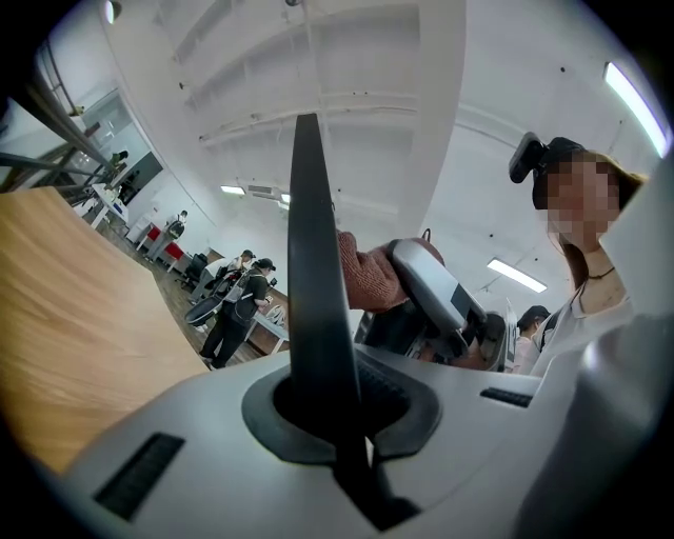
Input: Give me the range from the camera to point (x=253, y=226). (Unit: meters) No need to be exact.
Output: 5.1
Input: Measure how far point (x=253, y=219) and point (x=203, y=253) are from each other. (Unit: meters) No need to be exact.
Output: 2.4
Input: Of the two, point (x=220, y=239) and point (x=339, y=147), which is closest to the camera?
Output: point (x=339, y=147)
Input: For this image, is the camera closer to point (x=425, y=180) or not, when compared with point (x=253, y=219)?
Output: Yes
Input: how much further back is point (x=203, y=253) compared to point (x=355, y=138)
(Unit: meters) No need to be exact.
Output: 3.0
